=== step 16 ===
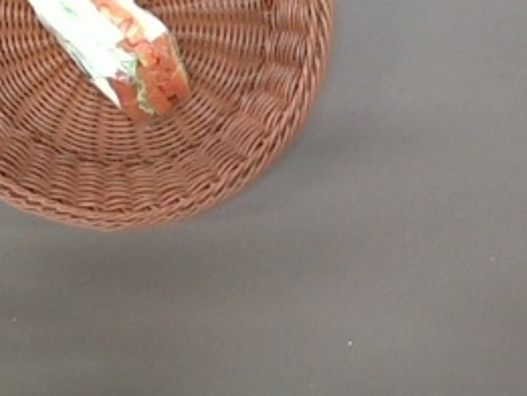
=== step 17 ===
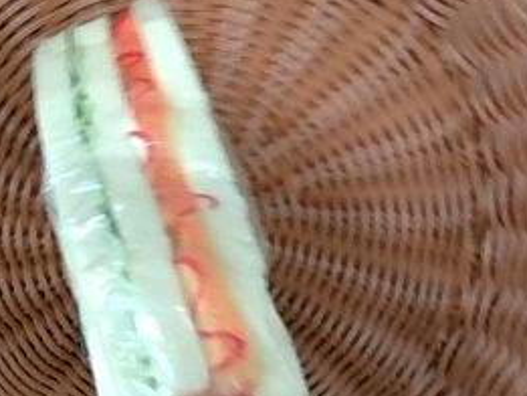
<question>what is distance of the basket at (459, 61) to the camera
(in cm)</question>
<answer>27.7 centimeters</answer>
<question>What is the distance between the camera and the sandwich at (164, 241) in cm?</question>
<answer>21.5 centimeters</answer>
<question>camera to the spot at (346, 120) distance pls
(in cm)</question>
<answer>28.6 centimeters</answer>
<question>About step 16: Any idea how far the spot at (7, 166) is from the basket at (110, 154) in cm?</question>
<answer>7.5 centimeters</answer>
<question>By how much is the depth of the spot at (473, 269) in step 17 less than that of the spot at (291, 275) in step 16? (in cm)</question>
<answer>33.7 centimeters</answer>
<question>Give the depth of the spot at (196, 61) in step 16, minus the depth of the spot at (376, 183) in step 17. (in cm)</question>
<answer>27.6 centimeters</answer>
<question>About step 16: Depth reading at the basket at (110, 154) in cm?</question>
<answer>57.4 centimeters</answer>
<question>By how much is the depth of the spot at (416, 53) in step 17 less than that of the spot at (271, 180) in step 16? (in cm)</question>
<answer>32.6 centimeters</answer>
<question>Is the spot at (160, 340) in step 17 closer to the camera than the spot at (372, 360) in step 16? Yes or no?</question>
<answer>Yes</answer>
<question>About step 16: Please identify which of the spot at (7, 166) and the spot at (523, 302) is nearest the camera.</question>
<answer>The spot at (7, 166)</answer>
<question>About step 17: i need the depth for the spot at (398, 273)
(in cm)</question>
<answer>30.0 centimeters</answer>
